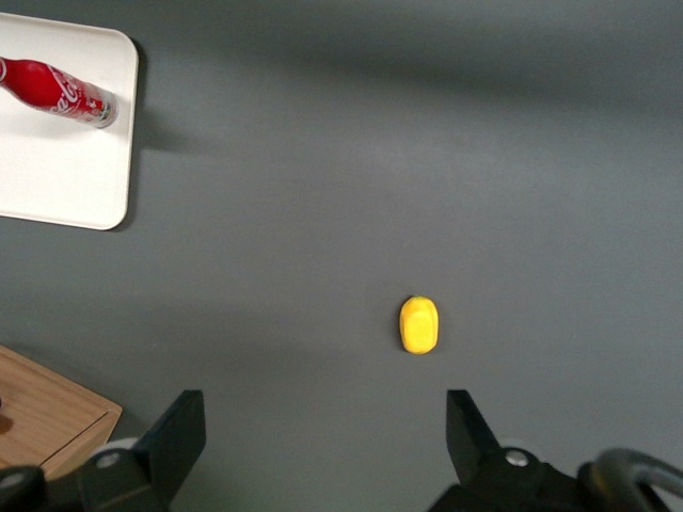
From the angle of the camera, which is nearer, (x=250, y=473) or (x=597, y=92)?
(x=597, y=92)

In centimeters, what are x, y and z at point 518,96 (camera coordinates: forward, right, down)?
(54.8, 23.0, -21.5)

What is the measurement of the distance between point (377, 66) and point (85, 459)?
644 mm

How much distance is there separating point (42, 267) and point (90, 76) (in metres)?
0.275

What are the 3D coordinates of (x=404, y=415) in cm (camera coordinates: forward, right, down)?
(60.3, 8.6, 23.4)

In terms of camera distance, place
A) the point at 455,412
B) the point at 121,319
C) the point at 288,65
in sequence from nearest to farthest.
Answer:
the point at 455,412 < the point at 288,65 < the point at 121,319

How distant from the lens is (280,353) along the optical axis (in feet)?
1.945

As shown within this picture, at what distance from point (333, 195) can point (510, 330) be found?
31.6 cm

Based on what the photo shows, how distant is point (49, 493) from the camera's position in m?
0.094

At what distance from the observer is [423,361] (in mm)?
593

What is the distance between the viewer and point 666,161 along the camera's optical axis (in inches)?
21.98

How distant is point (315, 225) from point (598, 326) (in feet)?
1.410

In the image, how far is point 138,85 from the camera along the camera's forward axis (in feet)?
1.809

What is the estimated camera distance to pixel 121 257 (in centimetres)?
57.8

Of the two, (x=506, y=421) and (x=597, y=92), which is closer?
(x=597, y=92)

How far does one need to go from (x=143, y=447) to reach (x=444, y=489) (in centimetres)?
62.6

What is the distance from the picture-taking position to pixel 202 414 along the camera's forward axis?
13.8 centimetres

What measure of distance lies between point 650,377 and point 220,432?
2.090 feet

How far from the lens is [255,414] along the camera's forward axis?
0.604 m

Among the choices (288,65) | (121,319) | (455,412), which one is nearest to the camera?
(455,412)

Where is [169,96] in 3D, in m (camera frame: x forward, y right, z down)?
(0.553, -0.240, -0.217)

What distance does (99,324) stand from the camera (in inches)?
23.22

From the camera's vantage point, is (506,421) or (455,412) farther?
(506,421)
